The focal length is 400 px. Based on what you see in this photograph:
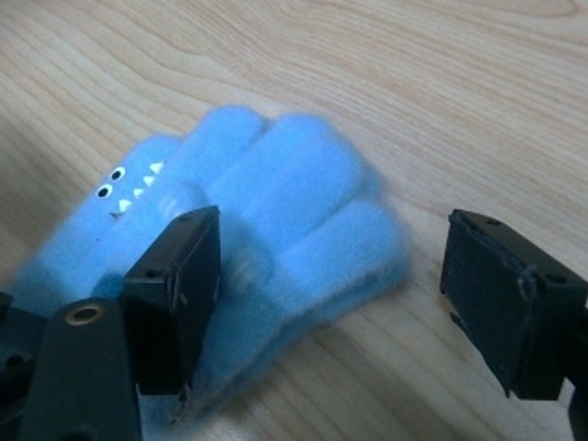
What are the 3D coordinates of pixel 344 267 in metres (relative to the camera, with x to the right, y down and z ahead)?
(0.013, 0.012, 0.102)

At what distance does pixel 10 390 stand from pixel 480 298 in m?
0.084

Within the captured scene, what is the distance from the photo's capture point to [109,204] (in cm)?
11.7

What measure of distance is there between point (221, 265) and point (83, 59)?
137mm

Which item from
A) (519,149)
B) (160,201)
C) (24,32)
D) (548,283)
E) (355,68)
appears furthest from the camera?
(24,32)

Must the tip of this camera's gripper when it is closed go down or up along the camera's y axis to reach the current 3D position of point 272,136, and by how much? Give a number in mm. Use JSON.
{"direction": "up", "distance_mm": 31}

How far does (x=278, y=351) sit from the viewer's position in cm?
10.8

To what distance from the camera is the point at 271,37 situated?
0.160 metres

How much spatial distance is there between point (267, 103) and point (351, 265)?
0.074m

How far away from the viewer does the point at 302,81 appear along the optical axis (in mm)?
147

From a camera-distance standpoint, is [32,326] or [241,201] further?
[241,201]

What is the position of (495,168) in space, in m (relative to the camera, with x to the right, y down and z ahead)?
(0.061, -0.016, 0.121)

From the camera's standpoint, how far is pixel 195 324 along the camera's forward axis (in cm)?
7.5

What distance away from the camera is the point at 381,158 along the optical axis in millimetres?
129

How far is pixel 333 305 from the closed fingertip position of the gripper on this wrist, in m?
0.017

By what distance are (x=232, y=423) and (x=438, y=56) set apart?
0.136m

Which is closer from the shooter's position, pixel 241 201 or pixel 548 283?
pixel 548 283

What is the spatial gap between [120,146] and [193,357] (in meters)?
0.103

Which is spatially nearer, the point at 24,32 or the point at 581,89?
the point at 581,89

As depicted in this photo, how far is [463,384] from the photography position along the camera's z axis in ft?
0.323

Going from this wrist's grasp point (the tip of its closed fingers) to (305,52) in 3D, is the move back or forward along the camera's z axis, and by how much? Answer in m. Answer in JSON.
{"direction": "forward", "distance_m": 0.041}

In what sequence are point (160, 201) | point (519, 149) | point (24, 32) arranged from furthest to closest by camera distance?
point (24, 32) → point (519, 149) → point (160, 201)

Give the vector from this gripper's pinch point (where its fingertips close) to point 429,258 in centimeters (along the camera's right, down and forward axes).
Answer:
(3.0, 0.4, 0.1)

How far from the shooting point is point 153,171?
0.121 m

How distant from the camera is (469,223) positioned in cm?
8.3

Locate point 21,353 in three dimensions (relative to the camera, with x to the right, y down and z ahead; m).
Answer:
(-0.051, 0.025, 0.074)

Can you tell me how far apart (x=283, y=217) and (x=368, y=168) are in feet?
0.122
